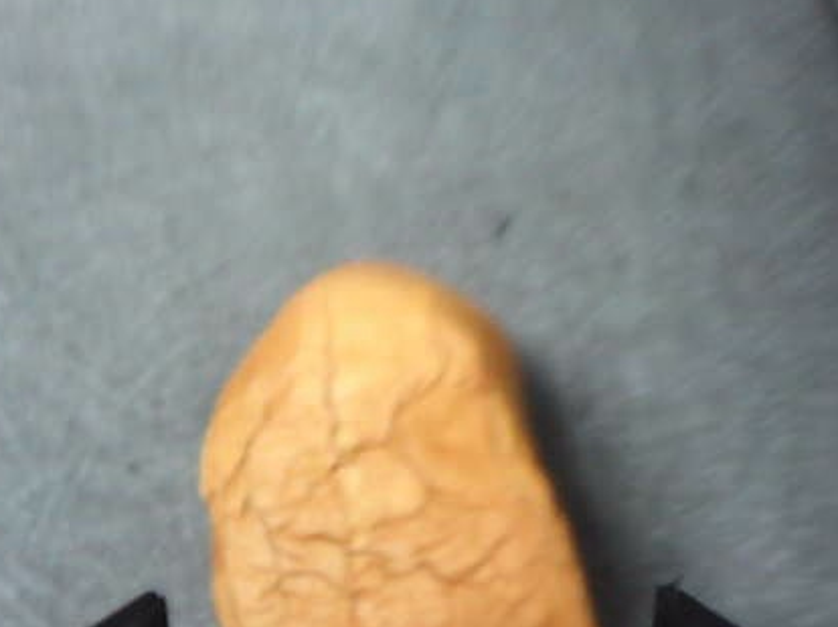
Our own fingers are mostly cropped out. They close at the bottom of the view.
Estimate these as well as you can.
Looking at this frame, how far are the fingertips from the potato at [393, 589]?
0.009m
